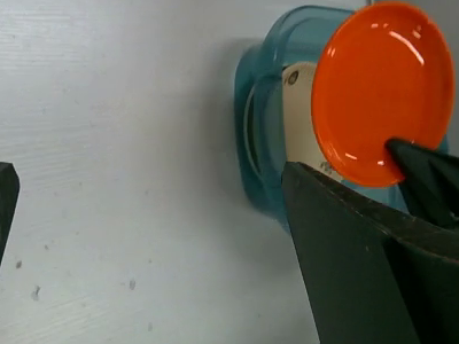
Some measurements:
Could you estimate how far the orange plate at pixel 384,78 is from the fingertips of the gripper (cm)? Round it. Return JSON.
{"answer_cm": 31}
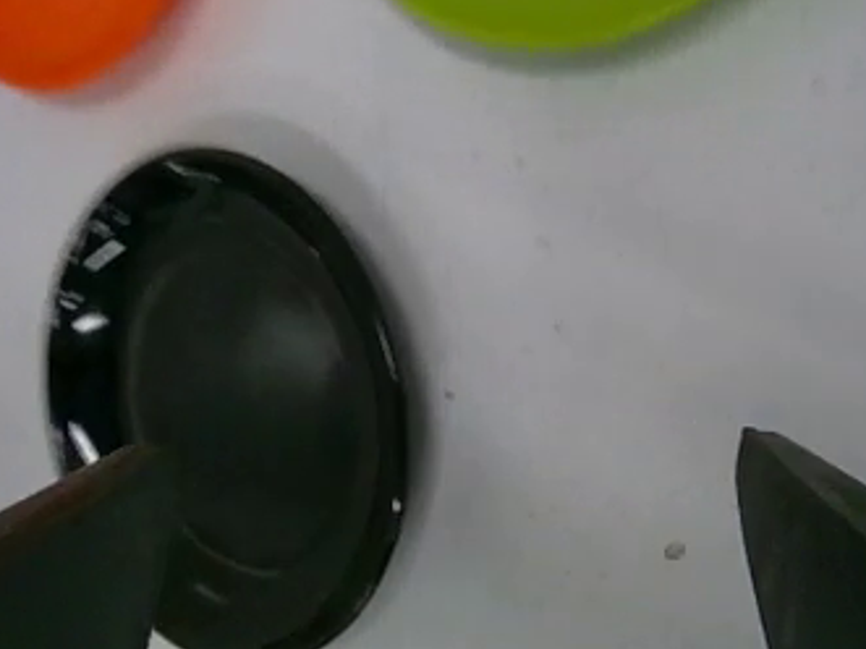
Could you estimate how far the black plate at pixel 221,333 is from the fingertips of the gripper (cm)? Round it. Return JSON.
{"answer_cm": 17}
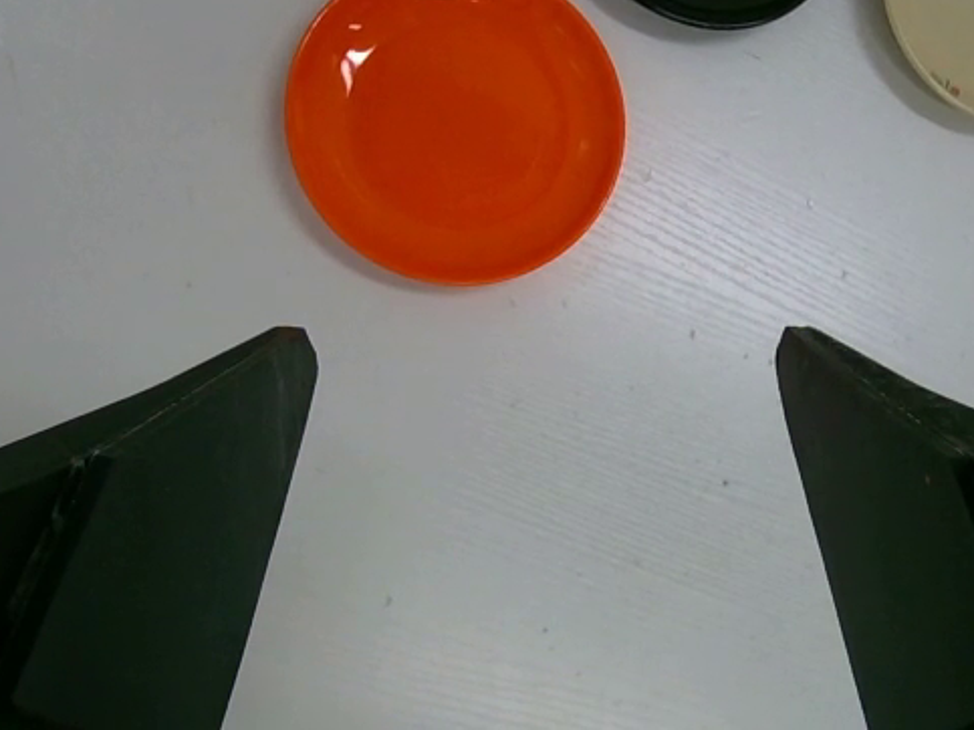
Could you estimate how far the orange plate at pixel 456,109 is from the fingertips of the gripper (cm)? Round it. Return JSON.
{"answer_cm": 23}
